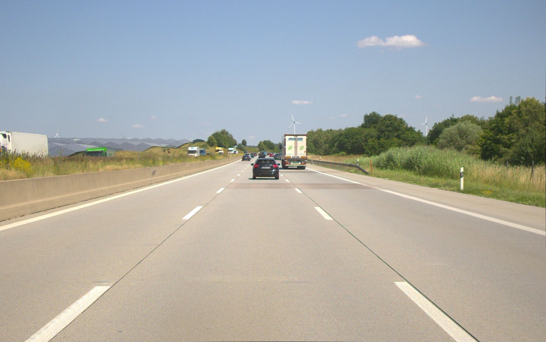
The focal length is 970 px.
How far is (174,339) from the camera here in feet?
26.7

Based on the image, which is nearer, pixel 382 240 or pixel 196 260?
pixel 196 260

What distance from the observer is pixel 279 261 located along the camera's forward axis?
1417 cm

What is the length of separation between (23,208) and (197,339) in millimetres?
16776

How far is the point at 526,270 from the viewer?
43.4ft

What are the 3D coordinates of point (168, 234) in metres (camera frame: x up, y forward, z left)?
(-1.29, 18.84, 1.99)

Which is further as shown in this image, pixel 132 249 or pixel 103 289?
pixel 132 249

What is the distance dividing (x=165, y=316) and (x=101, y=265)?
4.46 metres

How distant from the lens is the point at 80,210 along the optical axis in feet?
85.7

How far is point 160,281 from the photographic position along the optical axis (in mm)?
11874

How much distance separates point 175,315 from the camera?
9347 mm

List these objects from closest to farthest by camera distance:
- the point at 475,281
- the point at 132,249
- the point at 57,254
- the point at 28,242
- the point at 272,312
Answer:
the point at 272,312
the point at 475,281
the point at 57,254
the point at 132,249
the point at 28,242

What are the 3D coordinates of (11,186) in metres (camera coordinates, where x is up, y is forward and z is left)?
(-0.45, 23.34, 6.22)

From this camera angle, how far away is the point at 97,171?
116 ft

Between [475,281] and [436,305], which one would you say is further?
[475,281]

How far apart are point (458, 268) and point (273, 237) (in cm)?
537

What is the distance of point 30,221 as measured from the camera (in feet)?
73.7

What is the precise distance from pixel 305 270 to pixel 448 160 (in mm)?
54625

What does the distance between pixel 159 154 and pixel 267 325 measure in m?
54.0

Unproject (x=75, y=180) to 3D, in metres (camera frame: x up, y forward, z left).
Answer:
(-0.42, 31.01, 6.22)

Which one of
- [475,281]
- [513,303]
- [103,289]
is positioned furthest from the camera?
[475,281]

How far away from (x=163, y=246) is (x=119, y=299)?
6.10 meters

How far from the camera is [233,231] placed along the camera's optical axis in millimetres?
19511
